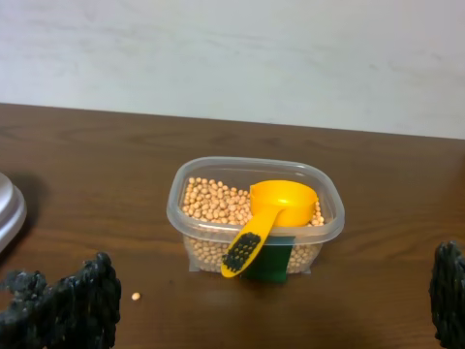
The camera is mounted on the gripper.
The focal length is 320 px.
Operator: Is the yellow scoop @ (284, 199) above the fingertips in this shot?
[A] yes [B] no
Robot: [A]
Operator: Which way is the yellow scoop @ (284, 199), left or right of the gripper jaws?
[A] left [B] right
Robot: [B]
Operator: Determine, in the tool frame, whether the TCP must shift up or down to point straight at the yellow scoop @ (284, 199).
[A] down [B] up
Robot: [A]
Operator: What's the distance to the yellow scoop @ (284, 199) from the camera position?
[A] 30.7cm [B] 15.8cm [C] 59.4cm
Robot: [A]
